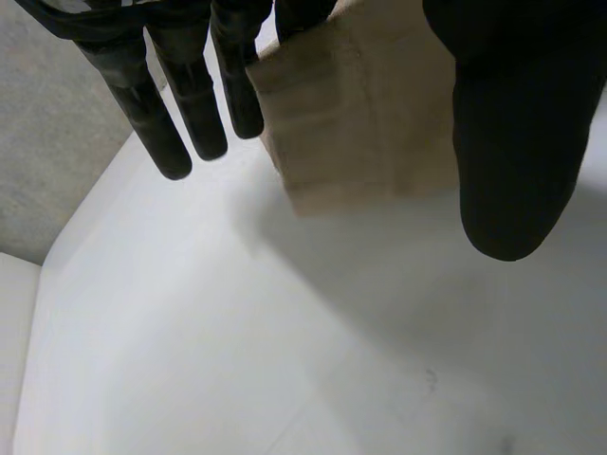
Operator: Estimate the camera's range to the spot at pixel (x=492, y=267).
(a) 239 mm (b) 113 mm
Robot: (b)
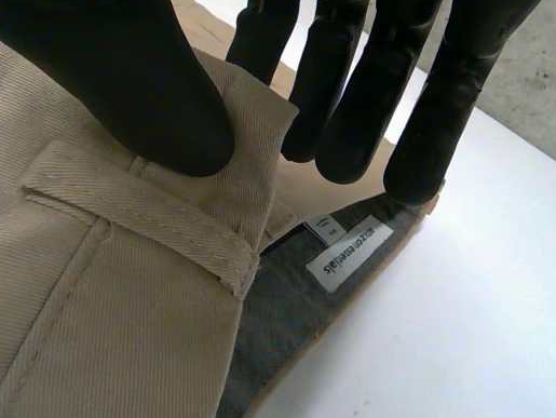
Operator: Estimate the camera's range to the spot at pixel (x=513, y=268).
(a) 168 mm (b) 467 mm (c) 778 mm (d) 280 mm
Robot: (d)
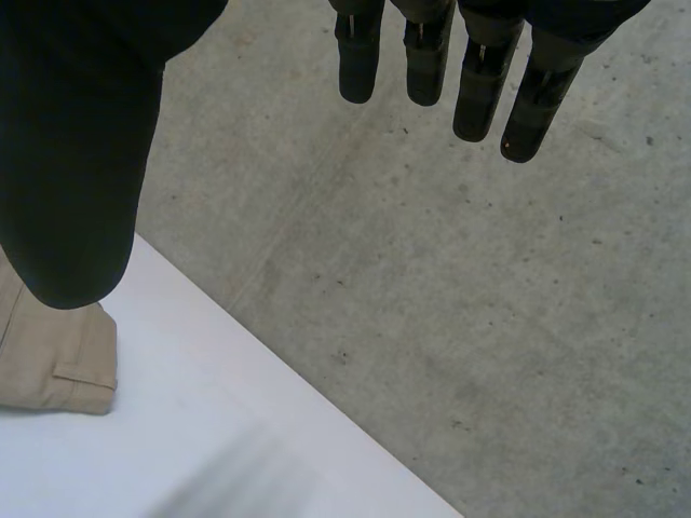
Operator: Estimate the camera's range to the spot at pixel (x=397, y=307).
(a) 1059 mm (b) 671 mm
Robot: (b)
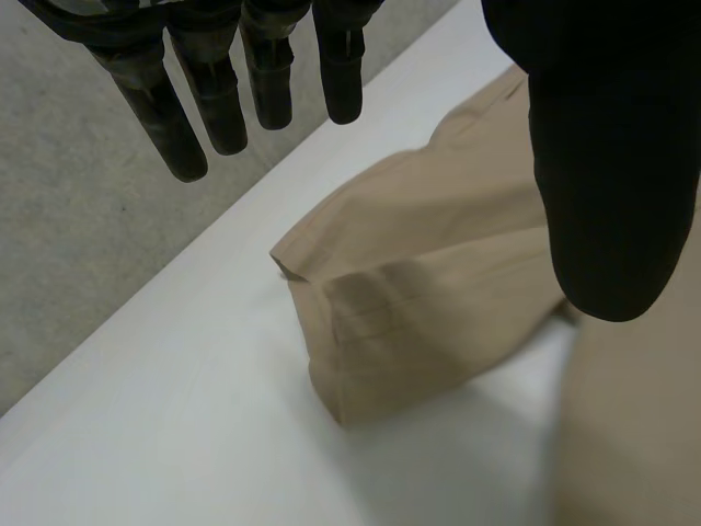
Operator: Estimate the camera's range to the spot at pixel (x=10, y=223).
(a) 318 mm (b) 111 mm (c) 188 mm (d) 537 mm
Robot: (d)
